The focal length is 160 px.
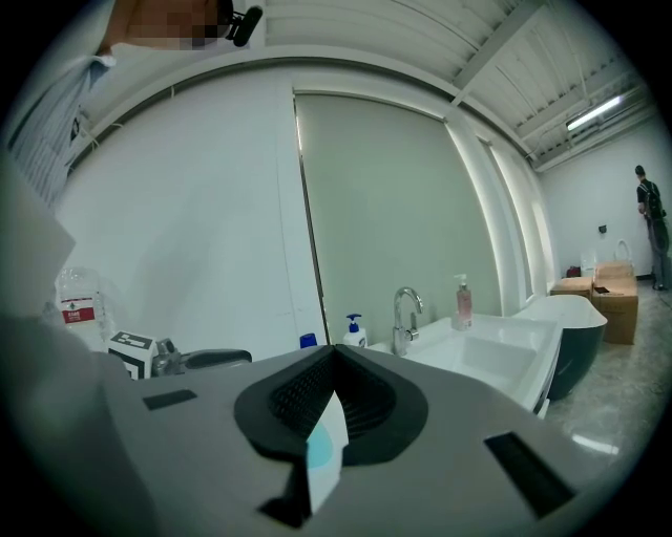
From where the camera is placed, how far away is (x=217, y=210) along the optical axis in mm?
516

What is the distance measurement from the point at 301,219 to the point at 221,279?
14.49 inches

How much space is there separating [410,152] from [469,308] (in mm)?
1098

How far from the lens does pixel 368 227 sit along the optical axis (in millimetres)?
804

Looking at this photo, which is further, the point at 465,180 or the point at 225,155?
the point at 465,180

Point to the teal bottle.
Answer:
(320,449)

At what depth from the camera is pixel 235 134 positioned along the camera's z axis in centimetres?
56.0

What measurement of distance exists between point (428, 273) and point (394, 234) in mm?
312

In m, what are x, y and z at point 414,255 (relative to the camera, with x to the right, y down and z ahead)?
(0.443, -0.069, 0.844)

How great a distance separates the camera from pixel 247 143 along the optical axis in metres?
0.566

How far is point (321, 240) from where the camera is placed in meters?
0.747

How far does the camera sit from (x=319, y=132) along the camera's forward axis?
0.822 metres

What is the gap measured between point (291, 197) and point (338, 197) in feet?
0.990

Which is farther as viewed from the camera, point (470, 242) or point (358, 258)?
point (470, 242)

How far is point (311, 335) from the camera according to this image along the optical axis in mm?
494

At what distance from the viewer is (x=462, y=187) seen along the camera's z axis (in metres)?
1.036

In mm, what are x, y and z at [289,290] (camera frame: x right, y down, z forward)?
(-163, 79, 537)

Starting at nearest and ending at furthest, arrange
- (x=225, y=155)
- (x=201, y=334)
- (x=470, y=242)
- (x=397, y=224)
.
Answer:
1. (x=201, y=334)
2. (x=225, y=155)
3. (x=397, y=224)
4. (x=470, y=242)
